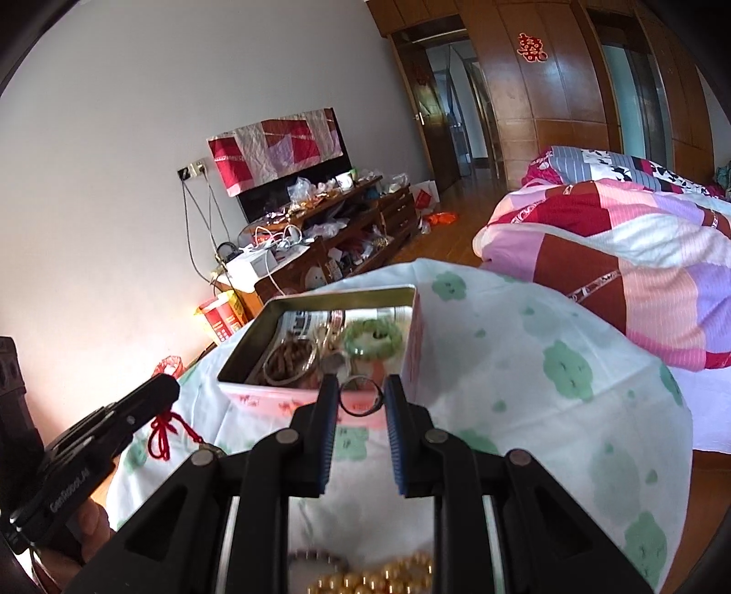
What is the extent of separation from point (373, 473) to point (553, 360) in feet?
0.607

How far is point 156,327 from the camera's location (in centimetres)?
123.2

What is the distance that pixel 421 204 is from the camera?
2.435 m

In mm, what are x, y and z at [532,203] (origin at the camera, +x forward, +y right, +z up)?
(650, 509, 313)

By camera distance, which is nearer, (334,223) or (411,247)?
(334,223)

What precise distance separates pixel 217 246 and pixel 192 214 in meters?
0.237

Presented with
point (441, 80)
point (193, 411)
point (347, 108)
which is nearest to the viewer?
point (193, 411)

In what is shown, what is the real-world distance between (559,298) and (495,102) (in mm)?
2897

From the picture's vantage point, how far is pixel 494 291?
0.311m

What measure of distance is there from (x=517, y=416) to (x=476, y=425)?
3.5 cm

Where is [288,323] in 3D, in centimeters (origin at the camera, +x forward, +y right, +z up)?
(37.7, -9.3, -1.6)

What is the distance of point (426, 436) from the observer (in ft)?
0.247

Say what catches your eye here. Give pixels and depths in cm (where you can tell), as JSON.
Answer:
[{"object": "white cloth", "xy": [526, 388], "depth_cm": 20.0}, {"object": "thin dark ring", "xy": [361, 397]}, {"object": "red knotted cord", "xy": [164, 434]}, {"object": "brown bead bracelet", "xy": [292, 357]}, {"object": "open tin", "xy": [292, 399], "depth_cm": 23.2}, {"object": "gold bead strand", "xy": [374, 578]}]

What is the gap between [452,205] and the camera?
2.540m

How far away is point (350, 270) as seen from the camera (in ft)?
5.352

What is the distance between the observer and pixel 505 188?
269.8cm

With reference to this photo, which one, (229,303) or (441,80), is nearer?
(229,303)

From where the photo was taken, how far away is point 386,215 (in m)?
1.780
